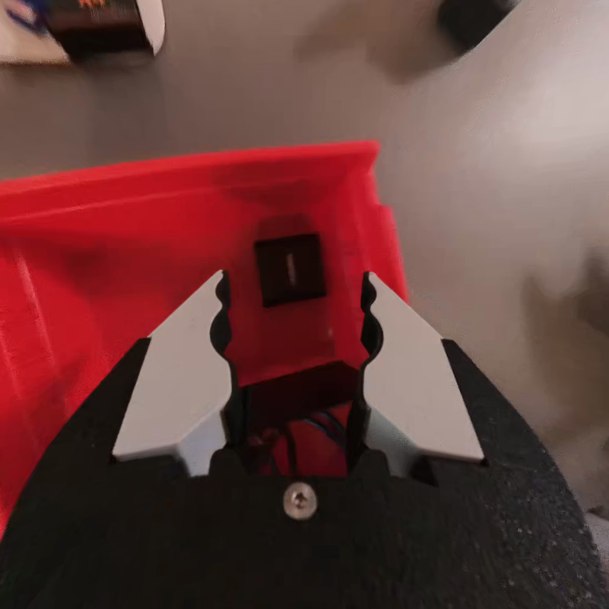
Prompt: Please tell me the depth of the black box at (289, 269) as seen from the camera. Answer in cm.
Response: 22.6

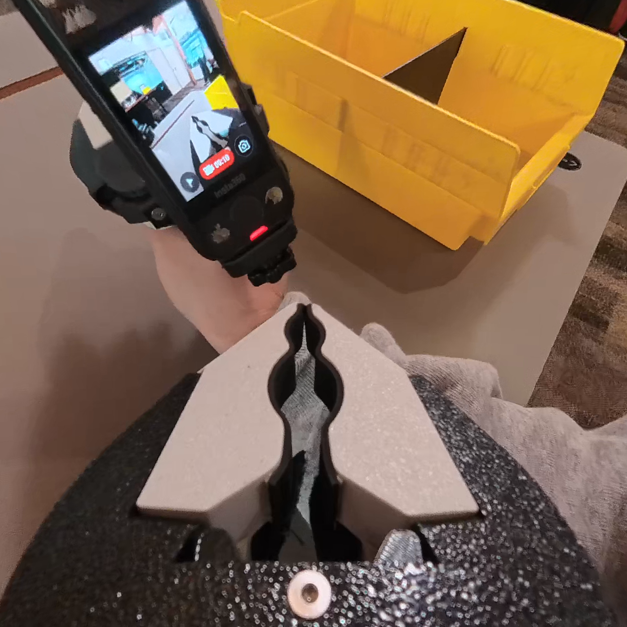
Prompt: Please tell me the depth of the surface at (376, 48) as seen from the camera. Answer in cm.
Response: 45.8

